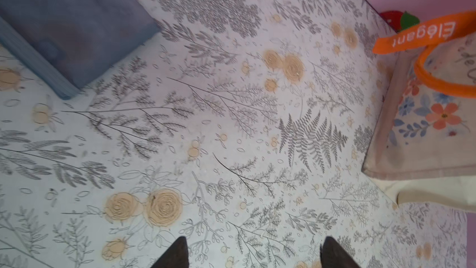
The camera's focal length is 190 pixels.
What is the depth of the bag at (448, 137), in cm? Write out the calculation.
Actual size ≈ 29.6 cm
Edges: (448, 15), (448, 205)
Size in the image = 205 - 15 = 190 px
Depth = focal length * actual size / size in the image = 190 * 29.6 / 190 = 29.6 cm
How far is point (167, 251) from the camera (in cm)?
8.1
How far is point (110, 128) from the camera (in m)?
0.197
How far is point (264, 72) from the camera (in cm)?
28.7
